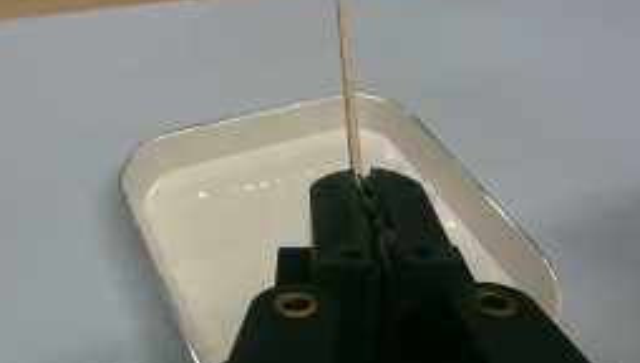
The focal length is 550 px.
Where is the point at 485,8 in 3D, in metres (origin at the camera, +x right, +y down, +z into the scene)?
(0.128, -0.134, 0.431)

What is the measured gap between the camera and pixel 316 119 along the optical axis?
28.5 centimetres

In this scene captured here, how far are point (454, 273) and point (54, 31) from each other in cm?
31.1

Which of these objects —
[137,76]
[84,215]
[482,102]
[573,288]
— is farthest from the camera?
[482,102]

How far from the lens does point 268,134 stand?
27.3cm

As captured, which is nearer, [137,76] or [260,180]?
[260,180]

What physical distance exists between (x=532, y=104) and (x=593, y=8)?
180mm

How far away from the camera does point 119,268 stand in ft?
0.707

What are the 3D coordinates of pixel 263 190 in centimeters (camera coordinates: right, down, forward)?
(-2.6, 0.4, 25.5)

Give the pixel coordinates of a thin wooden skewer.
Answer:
[348,97]

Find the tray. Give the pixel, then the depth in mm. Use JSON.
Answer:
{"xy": [154, 210], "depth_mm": 236}

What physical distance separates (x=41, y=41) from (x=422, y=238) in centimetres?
29.7

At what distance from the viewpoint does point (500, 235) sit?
0.811 feet

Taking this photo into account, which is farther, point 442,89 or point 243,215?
point 442,89

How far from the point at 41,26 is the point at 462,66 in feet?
0.855

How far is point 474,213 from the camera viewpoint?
25.7 cm

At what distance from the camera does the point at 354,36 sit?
0.368 metres

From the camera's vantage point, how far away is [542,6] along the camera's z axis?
452mm

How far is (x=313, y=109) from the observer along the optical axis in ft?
0.925
